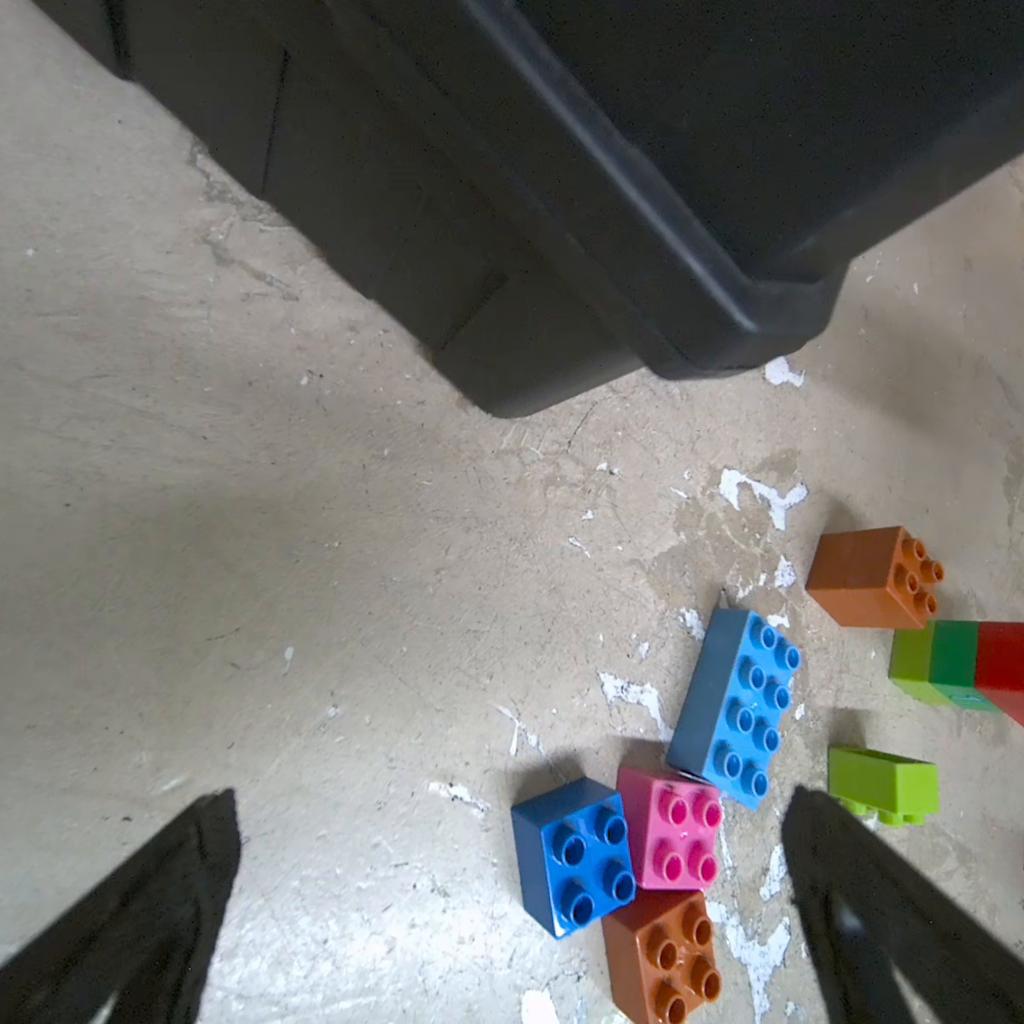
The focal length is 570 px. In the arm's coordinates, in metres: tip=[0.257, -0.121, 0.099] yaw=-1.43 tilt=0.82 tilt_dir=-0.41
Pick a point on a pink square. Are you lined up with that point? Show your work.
Pink square: pixel (675, 812)
Going straight down, the gripper lands at: (372, 739)
Gap right in the picture: about 0.101 m
Gap up in the picture: about -0.028 m
Picture right, in the arm's axes = (cos(yaw), sin(yaw)) = (cos(-1.43), sin(-1.43)) = (0.140, -0.990)
Picture up, in the arm's axes = (-sin(yaw), cos(yaw)) = (0.990, 0.140)
Move = gap right * picture right + gap up * picture up = 0.101 * (0.140, -0.990) + (-0.028) * (0.990, 0.140) = (-0.014, -0.104) m
Target = tip + move = (0.257, -0.121) + (-0.014, -0.104) = (0.243, -0.225) m
Distance to move = sqrt((-0.014)^2 + (-0.104)^2) = 0.105 m
Lined up (within 0.02 m)? 0.105 >= 0.02, so no
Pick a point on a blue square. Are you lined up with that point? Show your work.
Blue square: pixel (726, 741)
Going straight down, the gripper lands at: (372, 739)
Gap right in the picture: about 0.127 m
Gap up in the picture: about -0.009 m
Picture right, in the arm's axes = (cos(yaw), sin(yaw)) = (cos(-1.43), sin(-1.43)) = (0.140, -0.990)
Picture up, in the arm's axes = (-sin(yaw), cos(yaw)) = (0.990, 0.140)
Move = gap right * picture right + gap up * picture up = 0.127 * (0.140, -0.990) + (-0.009) * (0.990, 0.140) = (0.009, -0.127) m
Target = tip + move = (0.257, -0.121) + (0.009, -0.127) = (0.266, -0.248) m
Distance to move = sqrt(0.009^2 + (-0.127)^2) = 0.127 m
Lined up (within 0.02 m)? 0.127 >= 0.02, so no
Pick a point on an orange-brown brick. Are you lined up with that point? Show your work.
Orange-brown brick: pixel (875, 573)
Going straight down, the gripper lands at: (372, 739)
Gap right in the picture: about 0.211 m
Gap up in the picture: about 0.052 m
Picture right, in the arm's axes = (cos(yaw), sin(yaw)) = (cos(-1.43), sin(-1.43)) = (0.140, -0.990)
Picture up, in the arm's axes = (-sin(yaw), cos(yaw)) = (0.990, 0.140)
Move = gap right * picture right + gap up * picture up = 0.211 * (0.140, -0.990) + 0.052 * (0.990, 0.140) = (0.081, -0.202) m
Target = tip + move = (0.257, -0.121) + (0.081, -0.202) = (0.338, -0.323) m
Distance to move = sqrt(0.081^2 + (-0.202)^2) = 0.218 m
Lined up (within 0.02 m)? 0.218 >= 0.02, so no
